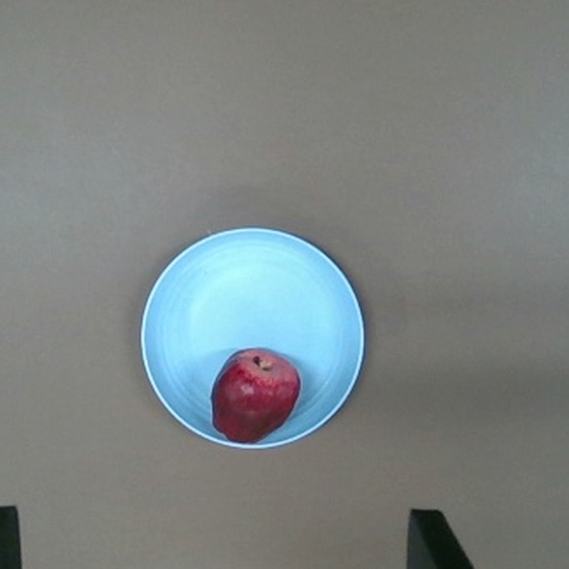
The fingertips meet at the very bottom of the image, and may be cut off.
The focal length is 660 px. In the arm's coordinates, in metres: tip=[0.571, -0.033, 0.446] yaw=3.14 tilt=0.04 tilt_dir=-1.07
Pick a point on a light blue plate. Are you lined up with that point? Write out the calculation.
Light blue plate: at (243, 287)
Going straight down, the gripper lands at: (253, 340)
Error right in the image ≈ -0.008 m
Error up in the image ≈ 0.049 m
Image right, in the arm's axes = (cos(yaw), sin(yaw)) = (cos(3.14), sin(3.14)) = (-1.000, 0.002)
Image up, in the arm's axes = (-sin(yaw), cos(yaw)) = (-0.002, -1.000)
Move = error right × image right + error up × image up = -0.008 × (-1.000, 0.002) + 0.049 × (-0.002, -1.000) = (0.008, -0.049) m
Target = tip + move = (0.571, -0.033) + (0.008, -0.049) = (0.579, -0.082) m
Distance to move = √(0.008² + (-0.049)²) = 0.050 m
Lined up (within 0.02 m)? 0.050 ≥ 0.02, so no
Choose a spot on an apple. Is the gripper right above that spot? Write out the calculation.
Apple: at (255, 393)
Going straight down, the gripper lands at: (253, 340)
Error right in the image ≈ 0.002 m
Error up in the image ≈ -0.039 m
Image right, in the arm's axes = (cos(yaw), sin(yaw)) = (cos(3.14), sin(3.14)) = (-1.000, 0.002)
Image up, in the arm's axes = (-sin(yaw), cos(yaw)) = (-0.002, -1.000)
Move = error right × image right + error up × image up = 0.002 × (-1.000, 0.002) + (-0.039) × (-0.002, -1.000) = (-0.002, 0.039) m
Target = tip + move = (0.571, -0.033) + (-0.002, 0.039) = (0.569, 0.006) m
Distance to move = √((-0.002)² + 0.039²) = 0.039 m
Lined up (within 0.02 m)? 0.039 ≥ 0.02, so no
